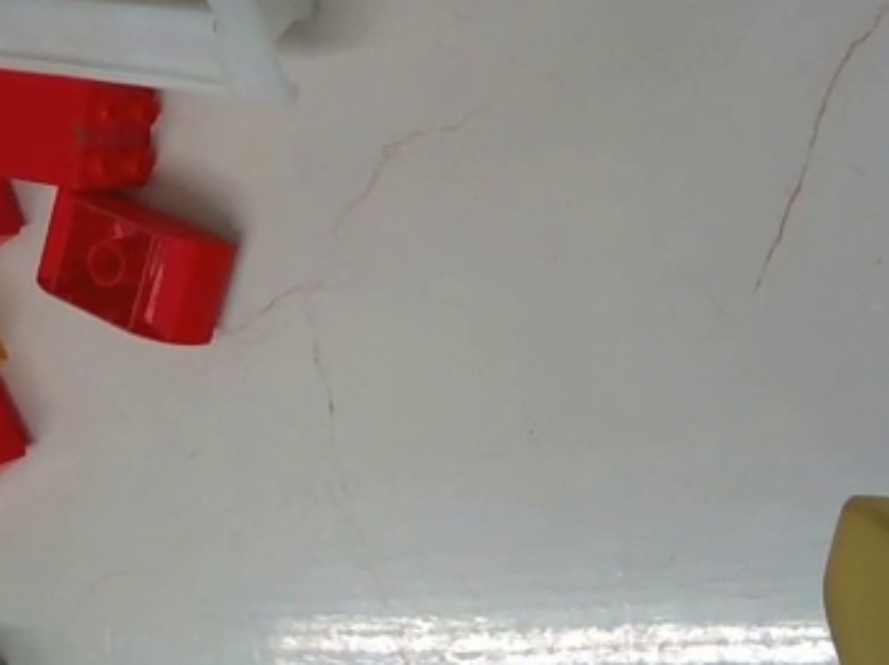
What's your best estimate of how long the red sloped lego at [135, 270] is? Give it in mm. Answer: That's around 58 millimetres.
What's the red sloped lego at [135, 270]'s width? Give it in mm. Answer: About 37 millimetres.
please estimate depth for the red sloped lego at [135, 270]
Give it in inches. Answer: It's about 11.4 inches away.
